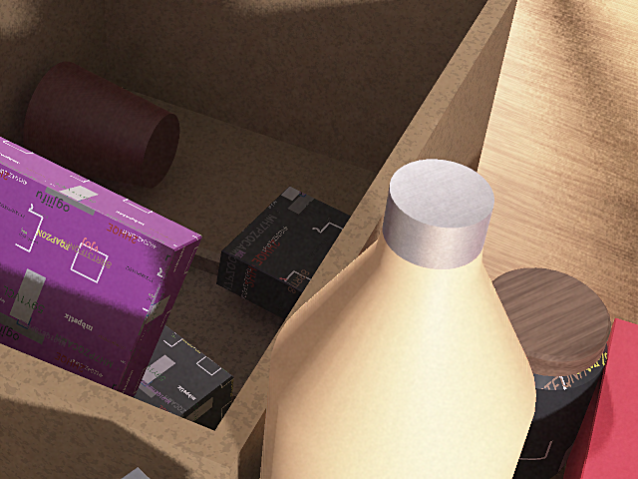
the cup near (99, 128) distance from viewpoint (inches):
29.0
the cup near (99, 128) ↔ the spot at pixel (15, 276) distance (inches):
9.3
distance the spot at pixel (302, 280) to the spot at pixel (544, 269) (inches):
5.6
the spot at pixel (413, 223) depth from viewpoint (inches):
12.5
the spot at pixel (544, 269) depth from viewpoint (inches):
23.9
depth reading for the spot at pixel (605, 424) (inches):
22.1
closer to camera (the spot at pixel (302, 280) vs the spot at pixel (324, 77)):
spot at pixel (302, 280)
